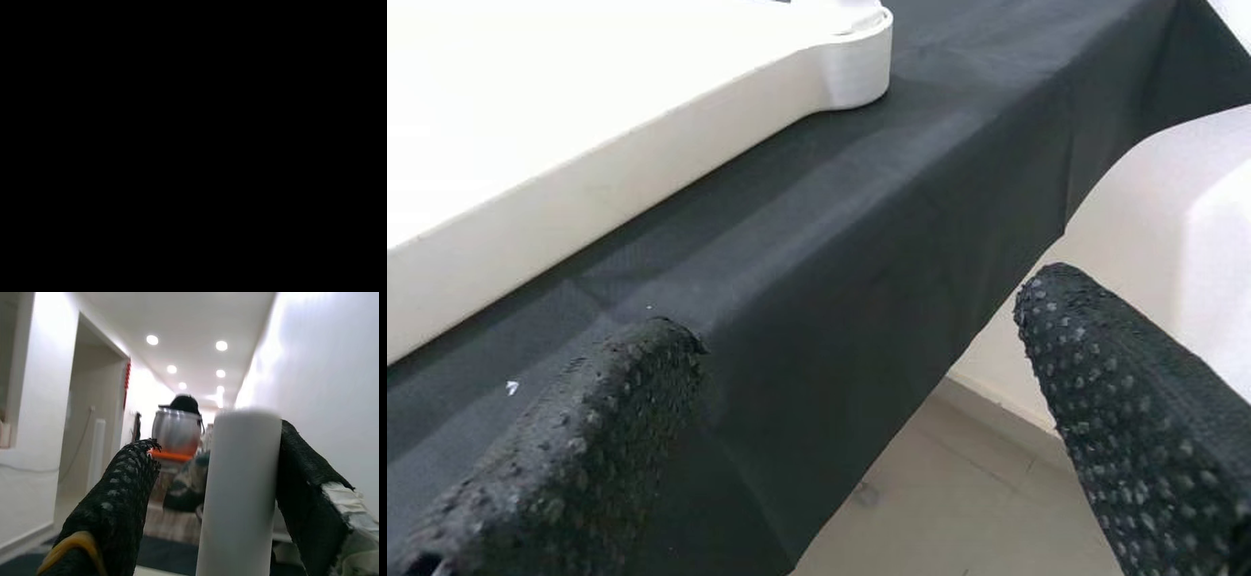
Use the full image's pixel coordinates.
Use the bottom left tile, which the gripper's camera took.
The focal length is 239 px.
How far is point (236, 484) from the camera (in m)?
0.080
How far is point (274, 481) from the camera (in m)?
0.084
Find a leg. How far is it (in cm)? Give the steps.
Pixel: (240, 493)
Opposite edges: (205, 491), (275, 496)
Size in the image = sqrt((275 - 205)^2 + (496 - 491)^2) = 70 px
Actual size ≈ 2.5 cm
Distance = focal length * actual size / size in the image = 239 * 2.5 / 70 = 8.5 cm
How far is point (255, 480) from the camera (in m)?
0.079
